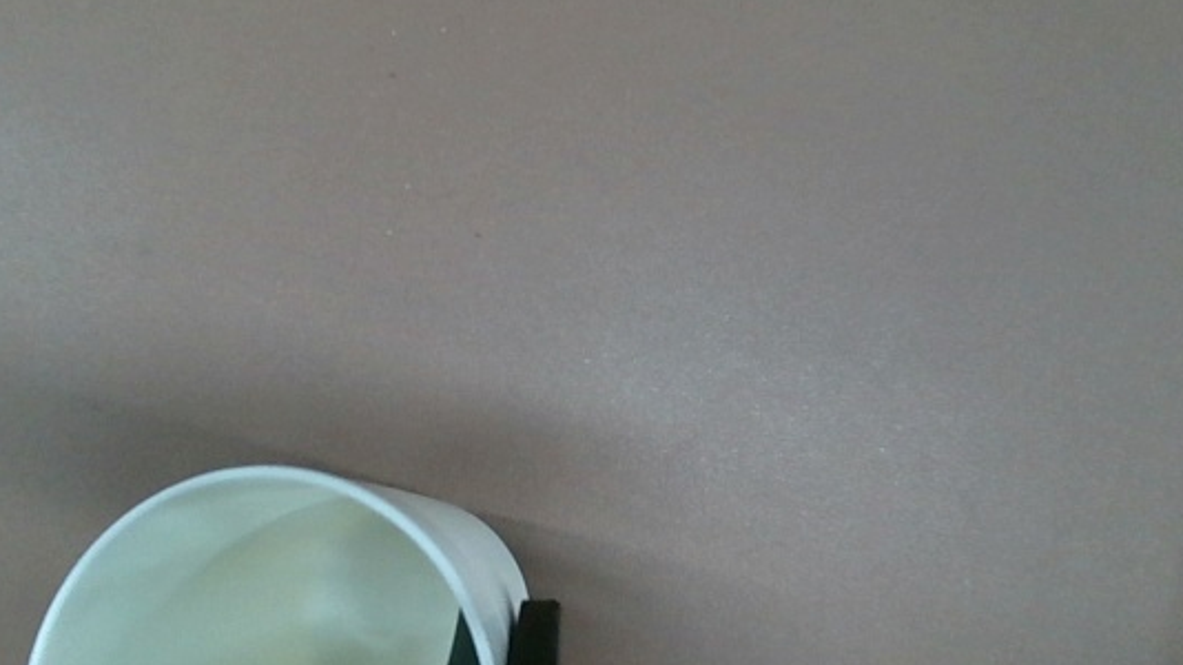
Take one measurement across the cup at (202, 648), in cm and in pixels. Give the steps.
True size ≈ 7.9 cm
Opposite edges: (37, 644), (504, 658)
Apparent size = √((504 - 37)² + (658 - 644)²) = 467 px
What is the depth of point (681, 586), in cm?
21.4
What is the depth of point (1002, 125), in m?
0.229
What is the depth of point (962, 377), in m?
0.221
